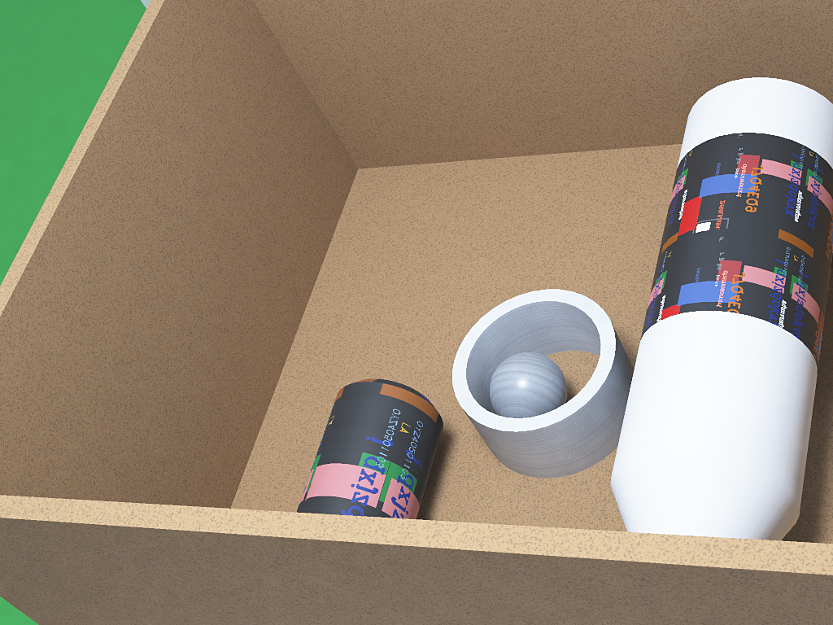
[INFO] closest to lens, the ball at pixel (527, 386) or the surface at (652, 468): the surface at (652, 468)
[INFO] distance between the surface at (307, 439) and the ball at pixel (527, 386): 160 millimetres
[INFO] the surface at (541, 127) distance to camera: 873 millimetres
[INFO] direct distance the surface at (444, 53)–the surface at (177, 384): 259 millimetres
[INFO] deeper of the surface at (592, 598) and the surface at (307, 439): the surface at (307, 439)
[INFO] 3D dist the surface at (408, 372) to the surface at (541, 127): 181 millimetres
